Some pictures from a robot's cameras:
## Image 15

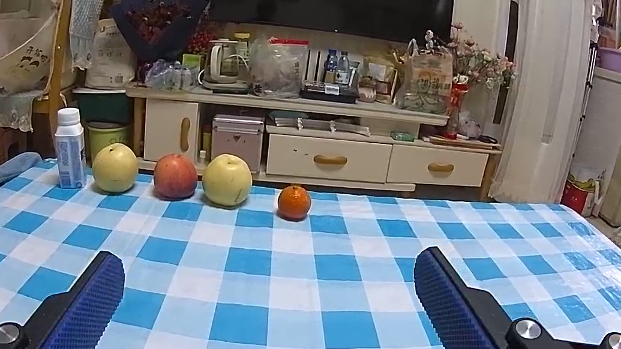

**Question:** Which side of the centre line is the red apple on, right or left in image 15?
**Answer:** left

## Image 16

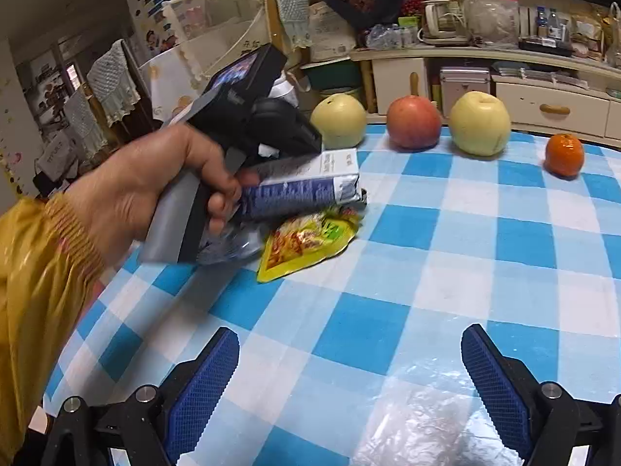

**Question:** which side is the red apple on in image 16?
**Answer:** right

